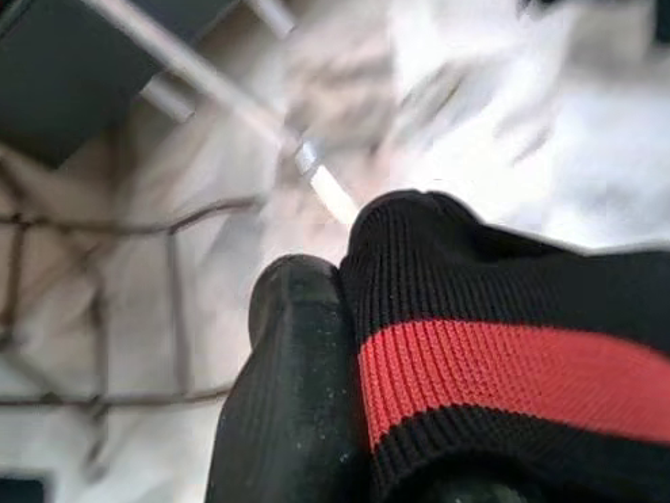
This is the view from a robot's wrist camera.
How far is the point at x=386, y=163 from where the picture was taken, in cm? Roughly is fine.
113cm.
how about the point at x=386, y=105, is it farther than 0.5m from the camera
Yes.
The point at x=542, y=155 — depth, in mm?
942mm.
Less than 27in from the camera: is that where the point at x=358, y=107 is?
No.
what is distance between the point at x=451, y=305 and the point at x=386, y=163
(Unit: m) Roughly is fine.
1.08m.
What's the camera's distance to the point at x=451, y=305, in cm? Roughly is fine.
7cm.
